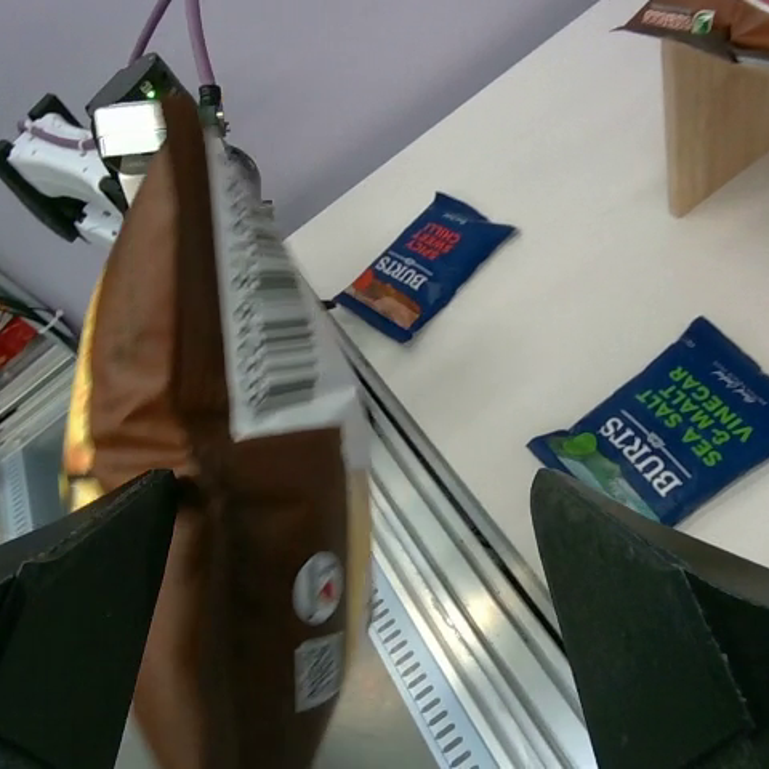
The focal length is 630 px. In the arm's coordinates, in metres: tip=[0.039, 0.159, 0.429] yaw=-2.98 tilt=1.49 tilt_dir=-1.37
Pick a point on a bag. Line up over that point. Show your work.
Bag: pixel (233, 479)
Spot straight below the gripper: (584, 713)
Offset right in the image ≈ -0.023 m
Offset up in the image ≈ -0.004 m
Image right, in the arm's axes = (cos(yaw), sin(yaw)) = (cos(-2.98), sin(-2.98)) = (-0.987, -0.161)
Image up, in the arm's axes = (-sin(yaw), cos(yaw)) = (0.161, -0.987)
Move = offset right · image right + offset up · image up = -0.023 · (-0.987, -0.161) + (-0.004) · (0.161, -0.987) = (0.022, 0.008) m
Goal = tip + move = (0.039, 0.159) + (0.022, 0.008) = (0.061, 0.167) m
Distance to move = √(0.022² + 0.008²) = 0.023 m
Lined up before the move (within 0.02 m)? 0.023 ≥ 0.02, so no
